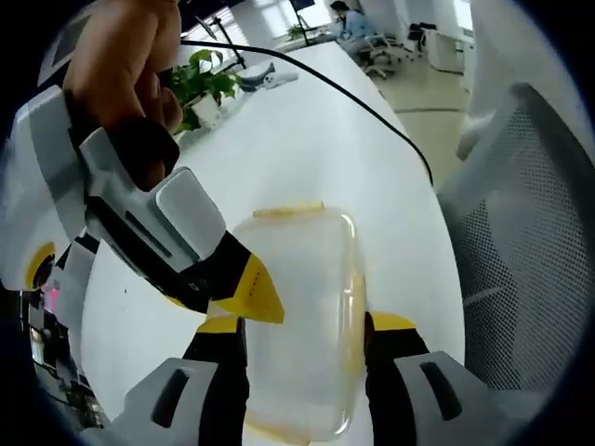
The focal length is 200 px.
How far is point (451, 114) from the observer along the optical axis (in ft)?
4.406

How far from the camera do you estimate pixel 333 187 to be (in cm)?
25.5

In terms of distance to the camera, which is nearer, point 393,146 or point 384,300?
point 384,300

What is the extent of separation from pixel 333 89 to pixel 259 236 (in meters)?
0.432

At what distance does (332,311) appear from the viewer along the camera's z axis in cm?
17.6

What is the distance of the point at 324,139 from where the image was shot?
1.035 feet

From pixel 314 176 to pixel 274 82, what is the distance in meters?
0.541

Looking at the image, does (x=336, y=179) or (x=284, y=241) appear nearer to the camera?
(x=284, y=241)

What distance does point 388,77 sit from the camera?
6.662 ft

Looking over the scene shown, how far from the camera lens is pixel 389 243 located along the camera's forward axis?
7.58 inches

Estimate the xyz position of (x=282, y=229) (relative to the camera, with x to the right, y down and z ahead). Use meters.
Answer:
(-0.025, 0.007, 0.246)

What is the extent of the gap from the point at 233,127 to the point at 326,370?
0.564m

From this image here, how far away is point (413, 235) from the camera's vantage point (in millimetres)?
187

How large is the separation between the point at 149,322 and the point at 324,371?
0.993ft

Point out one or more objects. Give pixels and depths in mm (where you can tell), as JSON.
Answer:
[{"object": "black cable", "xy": [372, 111]}, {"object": "mesh office chair", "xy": [521, 251]}, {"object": "clear plastic food container", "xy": [302, 316]}, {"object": "potted plant", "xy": [200, 88], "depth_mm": 444}, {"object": "white counter", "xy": [307, 130], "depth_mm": 347}]

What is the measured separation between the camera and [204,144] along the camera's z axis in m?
0.492

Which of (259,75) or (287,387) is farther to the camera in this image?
(259,75)

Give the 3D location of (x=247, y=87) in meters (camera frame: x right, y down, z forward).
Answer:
(-0.218, -0.541, 0.631)
